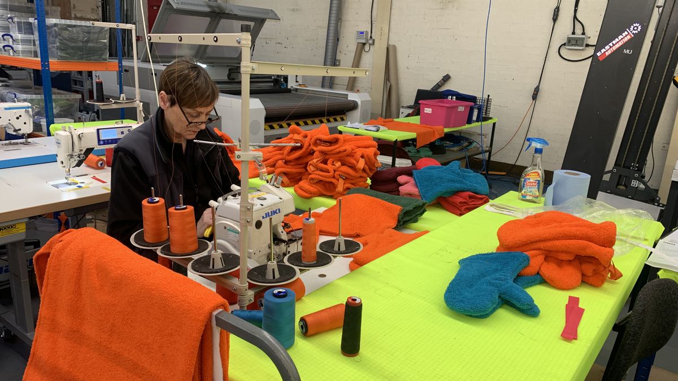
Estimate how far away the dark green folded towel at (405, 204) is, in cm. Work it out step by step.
Edge pixels: (346, 194), (426, 210)
Real span ≈ 34.2 cm
Span in the image = √((426 - 346)² + (210 - 194)²) = 82 px
Focal length ≈ 460 px
Depth = focal length · real span / span in the image = 460 · 34.2 / 82 = 191.9 cm
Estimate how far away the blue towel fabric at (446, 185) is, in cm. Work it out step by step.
Edge pixels: (417, 187), (485, 177)
Real span ≈ 31.9 cm
Span in the image = √((485 - 417)² + (187 - 177)²) = 69 px
Depth = focal length · real span / span in the image = 460 · 31.9 / 69 = 212.7 cm
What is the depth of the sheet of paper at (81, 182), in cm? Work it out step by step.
Edge pixels: (47, 184), (107, 181)
Real span ≈ 29.8 cm
Span in the image = √((107 - 47)² + (184 - 181)²) = 60 px
Depth = focal length · real span / span in the image = 460 · 29.8 / 60 = 228.5 cm
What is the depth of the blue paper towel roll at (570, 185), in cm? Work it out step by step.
Edge pixels: (547, 188), (588, 188)
Real span ≈ 17.8 cm
Span in the image = 588 - 547 = 41 px
Depth = focal length · real span / span in the image = 460 · 17.8 / 41 = 199.7 cm
